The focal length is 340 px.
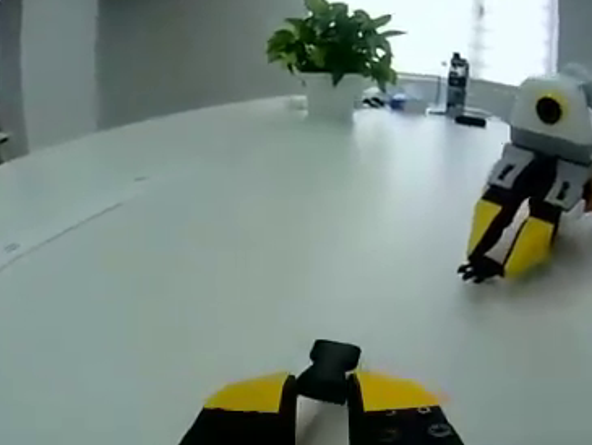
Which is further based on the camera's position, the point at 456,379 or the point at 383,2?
the point at 383,2

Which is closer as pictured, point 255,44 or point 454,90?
point 454,90

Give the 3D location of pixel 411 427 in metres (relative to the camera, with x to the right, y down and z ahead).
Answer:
(0.028, 0.051, 0.071)

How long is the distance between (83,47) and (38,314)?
112.62 inches

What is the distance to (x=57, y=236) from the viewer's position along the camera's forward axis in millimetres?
266

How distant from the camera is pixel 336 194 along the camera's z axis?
36.0 cm

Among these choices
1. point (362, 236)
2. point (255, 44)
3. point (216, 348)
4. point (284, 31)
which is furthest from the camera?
point (255, 44)

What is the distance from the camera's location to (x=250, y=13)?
2309 millimetres

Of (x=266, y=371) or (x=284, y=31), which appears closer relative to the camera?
(x=266, y=371)

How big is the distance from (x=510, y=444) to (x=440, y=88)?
1515 mm

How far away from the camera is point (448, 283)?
21.0cm

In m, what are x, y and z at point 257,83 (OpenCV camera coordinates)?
(-0.310, -1.078, 2.519)

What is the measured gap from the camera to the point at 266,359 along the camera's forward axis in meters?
0.156

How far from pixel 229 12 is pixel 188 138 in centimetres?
232.1

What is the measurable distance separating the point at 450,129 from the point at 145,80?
2.999 metres

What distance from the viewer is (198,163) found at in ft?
1.551

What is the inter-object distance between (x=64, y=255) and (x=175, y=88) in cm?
298.8

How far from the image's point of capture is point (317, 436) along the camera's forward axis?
11.7cm

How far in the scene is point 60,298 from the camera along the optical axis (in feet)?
0.615

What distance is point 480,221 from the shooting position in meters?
0.219

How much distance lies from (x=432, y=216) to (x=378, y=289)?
138 mm

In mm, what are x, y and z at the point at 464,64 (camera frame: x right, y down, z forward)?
(621, -586, 1066)

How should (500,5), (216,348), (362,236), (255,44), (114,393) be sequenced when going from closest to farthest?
(114,393) → (216,348) → (362,236) → (500,5) → (255,44)
